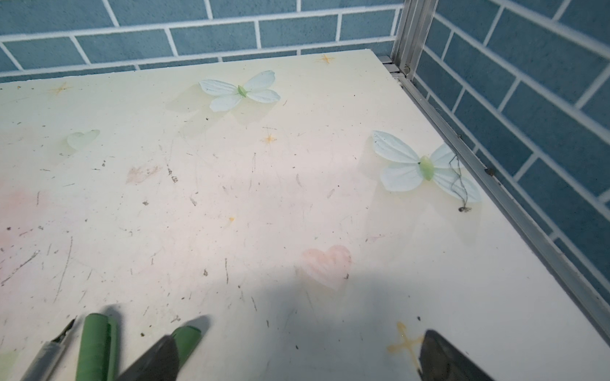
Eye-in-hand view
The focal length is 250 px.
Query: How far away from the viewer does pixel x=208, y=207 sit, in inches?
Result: Looks like 8.3 inches.
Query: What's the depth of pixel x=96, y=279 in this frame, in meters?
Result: Looks like 0.168 meters.
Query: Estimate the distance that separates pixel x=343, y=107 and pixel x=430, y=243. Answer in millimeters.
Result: About 186 millimeters.
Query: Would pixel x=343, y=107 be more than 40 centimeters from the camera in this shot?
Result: no
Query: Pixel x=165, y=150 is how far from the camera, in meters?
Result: Roughly 0.258 meters.
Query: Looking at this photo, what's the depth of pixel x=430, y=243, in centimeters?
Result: I'd estimate 19.8 centimeters.
